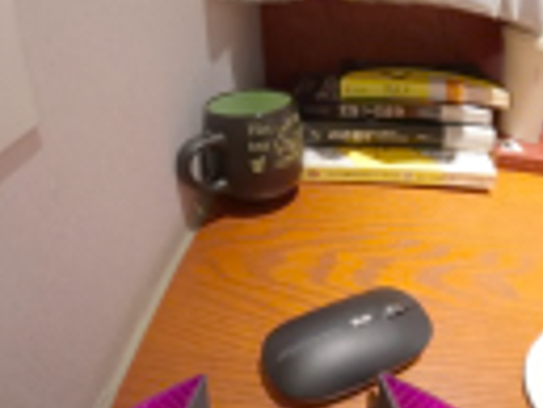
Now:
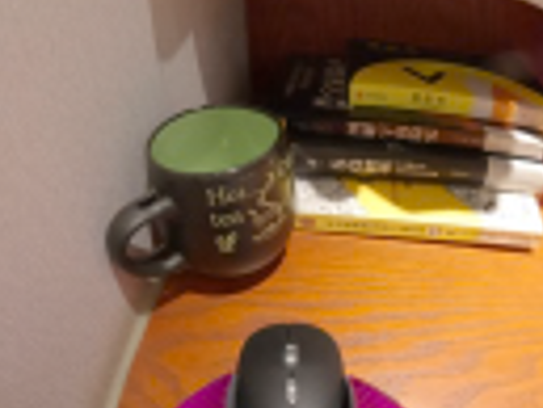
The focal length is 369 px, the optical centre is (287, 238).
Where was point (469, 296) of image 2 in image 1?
[436, 216]
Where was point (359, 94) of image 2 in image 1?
[347, 89]
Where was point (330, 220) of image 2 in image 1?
[329, 171]
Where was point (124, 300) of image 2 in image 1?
[181, 212]
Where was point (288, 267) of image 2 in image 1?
[300, 202]
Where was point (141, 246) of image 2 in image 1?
[194, 178]
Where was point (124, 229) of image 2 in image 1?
[189, 149]
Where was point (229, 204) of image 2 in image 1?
[261, 135]
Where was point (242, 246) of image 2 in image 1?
[268, 168]
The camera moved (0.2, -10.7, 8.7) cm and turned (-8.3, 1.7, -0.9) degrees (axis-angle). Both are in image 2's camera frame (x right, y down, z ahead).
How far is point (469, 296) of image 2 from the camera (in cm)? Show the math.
Match in image 1: (436, 216)
Lens distortion: too large to triangulate
Depth ≈ 23.9 cm
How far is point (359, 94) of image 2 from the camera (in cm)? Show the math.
Match in image 1: (347, 89)
Lens distortion: too large to triangulate
Depth ≈ 27.7 cm
